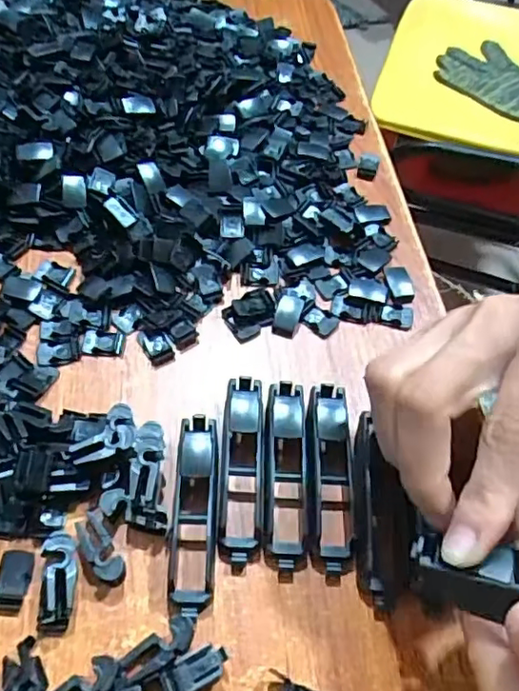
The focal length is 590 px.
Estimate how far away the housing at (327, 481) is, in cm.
24.4
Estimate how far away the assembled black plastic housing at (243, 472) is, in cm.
24.6
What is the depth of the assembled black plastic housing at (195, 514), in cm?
23.4
